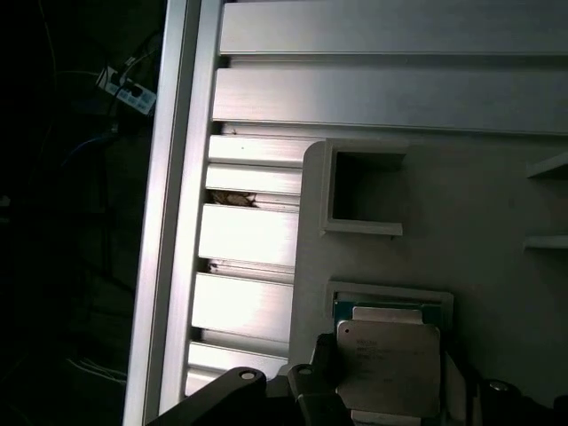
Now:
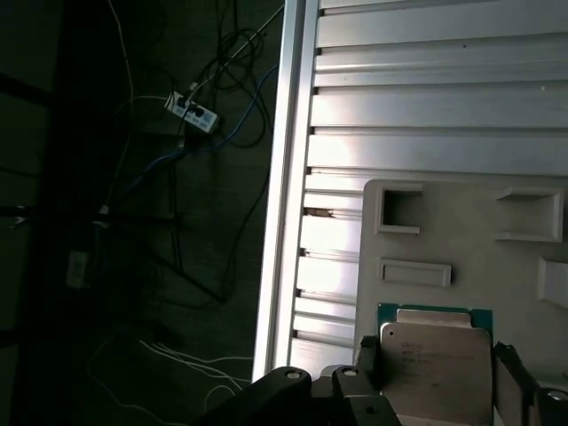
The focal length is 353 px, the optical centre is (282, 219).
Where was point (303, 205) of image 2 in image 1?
[205, 186]
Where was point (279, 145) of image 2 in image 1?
[167, 86]
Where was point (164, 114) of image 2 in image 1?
[95, 93]
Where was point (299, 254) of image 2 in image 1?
[197, 268]
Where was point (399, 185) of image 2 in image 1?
[366, 146]
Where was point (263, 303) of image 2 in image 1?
[137, 351]
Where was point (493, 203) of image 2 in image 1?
[523, 183]
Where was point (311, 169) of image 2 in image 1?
[220, 125]
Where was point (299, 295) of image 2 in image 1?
[199, 335]
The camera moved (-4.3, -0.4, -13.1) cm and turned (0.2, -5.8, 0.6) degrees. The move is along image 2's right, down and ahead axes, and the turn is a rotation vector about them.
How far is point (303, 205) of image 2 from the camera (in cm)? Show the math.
Same point in image 1: (205, 186)
Lens distortion: small
With the camera's turn undone = (205, 186) rotated by (-0.2, 5.8, -0.6) degrees = (241, 188)
Parallax in x = 241 − 303 = -62 px
Pixels from centre = 241 − 282 = -41 px
Depth = (focal length × move right − pixels from centre × move ahead) ÷ parallax = (353 × (-4.3) − (-41) × (-13.1)) ÷ (-62) = (-1517.9 − 537.1) ÷ (-62) = -2055 ÷ (-62) = 33.1 cm
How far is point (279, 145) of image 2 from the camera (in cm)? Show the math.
Same point in image 1: (167, 86)
Lens distortion: small
With the camera's turn undone = (167, 86) rotated by (-0.2, 5.8, -0.6) degrees = (204, 92)
Parallax in x = 204 − 279 = -75 px
Pixels from centre = 204 − 282 = -78 px
Depth = (focal length × move right − pixels from centre × move ahead) ÷ parallax = (353 × (-4.3) − (-78) × (-13.1)) ÷ (-75) = (-1517.9 − 1021.8) ÷ (-75) = -2539.7 ÷ (-75) = 33.9 cm
